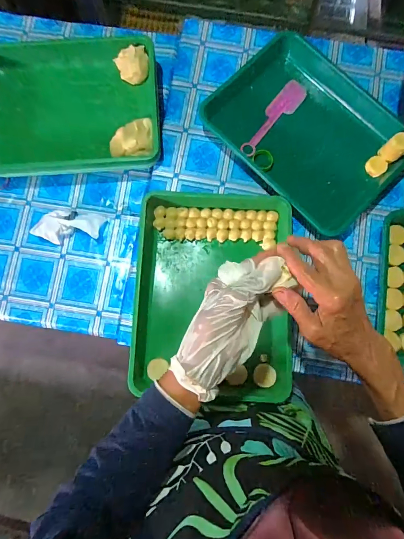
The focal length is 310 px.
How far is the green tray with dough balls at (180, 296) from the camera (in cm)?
57.0
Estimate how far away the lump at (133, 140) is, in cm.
63.0
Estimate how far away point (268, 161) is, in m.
0.61
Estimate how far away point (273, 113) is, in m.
0.64
